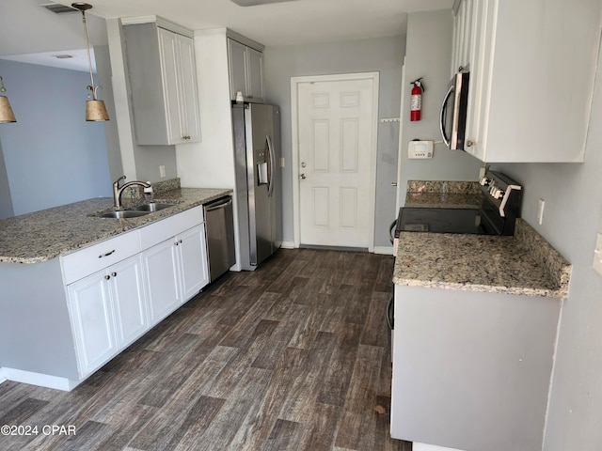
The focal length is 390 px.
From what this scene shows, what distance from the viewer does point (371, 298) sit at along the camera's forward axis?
11.5 ft

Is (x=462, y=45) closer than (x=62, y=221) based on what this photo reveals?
Yes

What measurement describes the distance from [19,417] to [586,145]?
2911 millimetres

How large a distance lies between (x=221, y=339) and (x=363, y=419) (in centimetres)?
124

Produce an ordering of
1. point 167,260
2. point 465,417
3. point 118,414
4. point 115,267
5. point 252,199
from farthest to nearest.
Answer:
point 252,199 > point 167,260 > point 115,267 > point 118,414 > point 465,417

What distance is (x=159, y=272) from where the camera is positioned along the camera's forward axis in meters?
2.96

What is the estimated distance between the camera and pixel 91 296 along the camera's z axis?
2332 mm

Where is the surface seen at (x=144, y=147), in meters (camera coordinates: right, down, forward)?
(-1.43, -0.72, 3.60)

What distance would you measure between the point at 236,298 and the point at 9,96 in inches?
175

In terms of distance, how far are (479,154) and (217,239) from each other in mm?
2745

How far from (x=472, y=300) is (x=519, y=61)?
34.9 inches

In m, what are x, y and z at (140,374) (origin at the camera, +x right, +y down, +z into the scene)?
(-1.01, 0.94, 2.48)

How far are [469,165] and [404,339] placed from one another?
2.10 metres

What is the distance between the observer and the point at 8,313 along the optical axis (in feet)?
7.59

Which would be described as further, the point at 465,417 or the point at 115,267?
the point at 115,267

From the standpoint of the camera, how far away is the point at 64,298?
85.0 inches

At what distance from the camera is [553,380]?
155 cm

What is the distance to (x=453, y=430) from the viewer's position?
5.66ft

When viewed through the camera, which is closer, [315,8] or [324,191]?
[315,8]

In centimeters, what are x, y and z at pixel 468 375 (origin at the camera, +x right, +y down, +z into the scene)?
(70, 63, 165)

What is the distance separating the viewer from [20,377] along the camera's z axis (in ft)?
7.97

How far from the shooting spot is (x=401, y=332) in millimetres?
1688

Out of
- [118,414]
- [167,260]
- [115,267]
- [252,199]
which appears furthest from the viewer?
[252,199]
